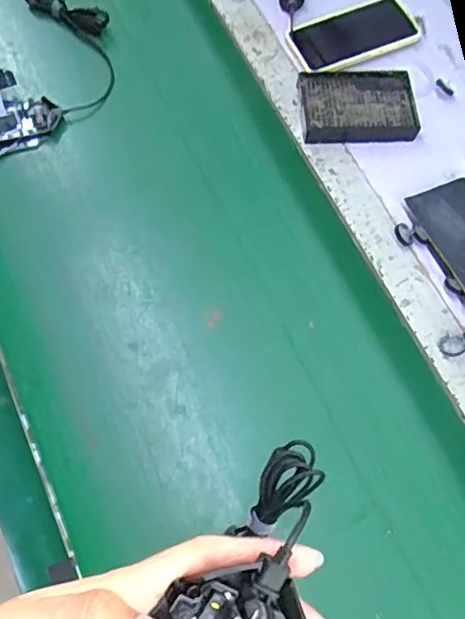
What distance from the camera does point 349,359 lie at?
58.6 centimetres

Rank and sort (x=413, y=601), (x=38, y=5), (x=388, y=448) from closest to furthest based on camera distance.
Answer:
(x=413, y=601)
(x=388, y=448)
(x=38, y=5)

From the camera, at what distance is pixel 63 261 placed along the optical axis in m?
0.607

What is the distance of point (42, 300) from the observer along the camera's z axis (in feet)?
1.952

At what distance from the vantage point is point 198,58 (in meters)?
0.727

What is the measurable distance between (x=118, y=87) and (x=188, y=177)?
161 mm

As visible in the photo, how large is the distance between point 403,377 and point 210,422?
0.664 feet

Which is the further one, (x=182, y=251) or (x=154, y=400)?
(x=182, y=251)

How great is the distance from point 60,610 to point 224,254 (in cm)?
47.2

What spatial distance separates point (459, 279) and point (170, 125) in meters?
0.371

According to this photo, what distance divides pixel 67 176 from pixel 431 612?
588 mm

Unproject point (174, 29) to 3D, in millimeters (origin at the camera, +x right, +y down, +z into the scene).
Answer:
(-74, -354, 744)

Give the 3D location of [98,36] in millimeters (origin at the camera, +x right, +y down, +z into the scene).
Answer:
(-166, -337, 725)

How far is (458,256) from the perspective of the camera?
627 millimetres

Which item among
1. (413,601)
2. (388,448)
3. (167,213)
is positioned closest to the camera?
(413,601)

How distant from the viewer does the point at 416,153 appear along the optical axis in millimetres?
679

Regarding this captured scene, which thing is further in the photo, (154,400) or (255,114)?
(255,114)

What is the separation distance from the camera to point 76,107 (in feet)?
2.235

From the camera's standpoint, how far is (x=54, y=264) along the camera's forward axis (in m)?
0.608

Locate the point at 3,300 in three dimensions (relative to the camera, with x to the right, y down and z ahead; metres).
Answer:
(-0.241, -0.009, 0.599)

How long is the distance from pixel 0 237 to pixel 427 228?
0.472 m

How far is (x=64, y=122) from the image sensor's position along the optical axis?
0.679 m

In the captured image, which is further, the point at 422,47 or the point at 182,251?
the point at 422,47
